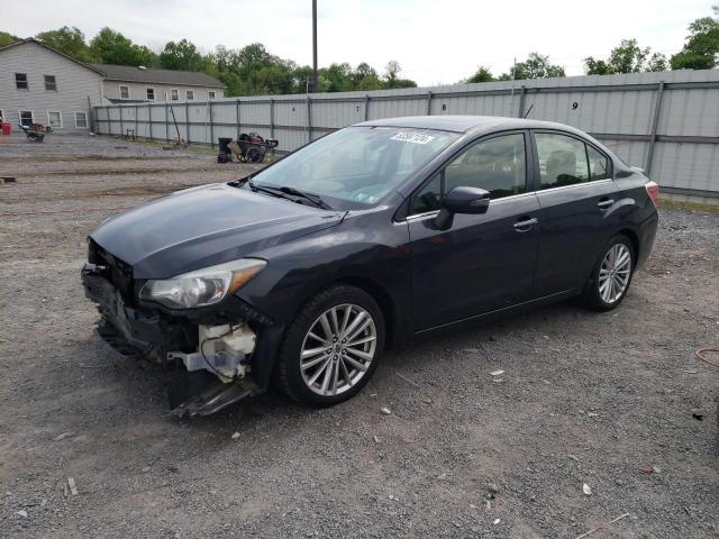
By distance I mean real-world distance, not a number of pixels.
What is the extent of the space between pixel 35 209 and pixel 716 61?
216ft

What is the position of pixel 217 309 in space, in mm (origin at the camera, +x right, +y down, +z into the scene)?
(-718, 201, 2877)

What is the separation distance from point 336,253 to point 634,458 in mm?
1929

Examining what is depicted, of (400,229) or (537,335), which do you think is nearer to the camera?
(400,229)

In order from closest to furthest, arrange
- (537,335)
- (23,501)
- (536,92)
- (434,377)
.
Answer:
(23,501), (434,377), (537,335), (536,92)

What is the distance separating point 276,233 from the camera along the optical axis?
3.17m

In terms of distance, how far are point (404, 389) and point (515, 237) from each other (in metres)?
1.35

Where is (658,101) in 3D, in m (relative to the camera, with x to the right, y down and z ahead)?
(6.12, -3.44, 11.65)

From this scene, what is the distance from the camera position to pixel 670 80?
11.5 metres

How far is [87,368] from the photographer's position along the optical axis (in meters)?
3.82

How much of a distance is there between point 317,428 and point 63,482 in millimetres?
1274

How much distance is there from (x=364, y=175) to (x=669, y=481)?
8.28 ft

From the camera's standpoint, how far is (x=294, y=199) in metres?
3.79

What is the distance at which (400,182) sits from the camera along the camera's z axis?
145 inches

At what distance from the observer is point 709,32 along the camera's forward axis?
63344mm

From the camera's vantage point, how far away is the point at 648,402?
11.8ft

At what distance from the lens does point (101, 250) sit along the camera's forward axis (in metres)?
3.48

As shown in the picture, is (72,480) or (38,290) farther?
(38,290)

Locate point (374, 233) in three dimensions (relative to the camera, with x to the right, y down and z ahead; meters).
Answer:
(0.09, -0.22, 3.40)

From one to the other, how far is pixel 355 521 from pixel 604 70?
73.6 m

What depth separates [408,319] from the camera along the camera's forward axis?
3631mm

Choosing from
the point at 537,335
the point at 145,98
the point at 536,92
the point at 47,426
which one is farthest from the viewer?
the point at 145,98
